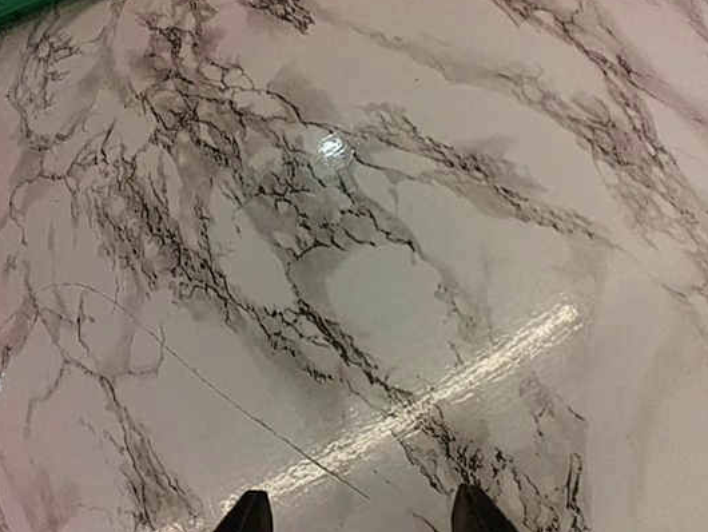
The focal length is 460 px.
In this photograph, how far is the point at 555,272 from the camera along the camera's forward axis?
0.567 feet

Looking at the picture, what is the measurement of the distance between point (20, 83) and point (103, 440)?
1.088ft

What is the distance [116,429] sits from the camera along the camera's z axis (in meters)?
0.19

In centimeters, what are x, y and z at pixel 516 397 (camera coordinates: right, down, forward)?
(6.1, 4.9, 16.1)

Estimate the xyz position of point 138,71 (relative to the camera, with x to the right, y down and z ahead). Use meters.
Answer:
(-0.146, -0.132, 0.271)

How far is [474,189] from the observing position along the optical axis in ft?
0.63

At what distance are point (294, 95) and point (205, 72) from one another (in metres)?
0.07

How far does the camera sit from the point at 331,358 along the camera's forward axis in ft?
0.59

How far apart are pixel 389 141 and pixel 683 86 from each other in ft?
0.53

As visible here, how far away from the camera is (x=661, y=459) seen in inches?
5.48

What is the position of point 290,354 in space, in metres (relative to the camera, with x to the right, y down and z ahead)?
(-0.026, 0.036, 0.184)

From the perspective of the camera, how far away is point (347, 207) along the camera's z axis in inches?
7.92

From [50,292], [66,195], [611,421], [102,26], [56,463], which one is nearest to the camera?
[611,421]

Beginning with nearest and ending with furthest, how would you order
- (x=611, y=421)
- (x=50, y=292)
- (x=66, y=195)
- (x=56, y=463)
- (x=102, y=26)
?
(x=611, y=421) → (x=56, y=463) → (x=50, y=292) → (x=66, y=195) → (x=102, y=26)

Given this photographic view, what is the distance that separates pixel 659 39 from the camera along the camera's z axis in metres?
0.20

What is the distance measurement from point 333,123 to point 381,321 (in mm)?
101

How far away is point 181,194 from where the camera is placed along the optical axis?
22.4 cm

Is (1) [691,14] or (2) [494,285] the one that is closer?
(2) [494,285]

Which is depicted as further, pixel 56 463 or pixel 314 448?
pixel 56 463

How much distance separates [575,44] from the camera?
20.7 cm

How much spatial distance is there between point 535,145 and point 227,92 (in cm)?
16.6

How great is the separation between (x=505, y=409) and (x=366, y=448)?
0.179 feet

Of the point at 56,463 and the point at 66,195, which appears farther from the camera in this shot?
the point at 66,195
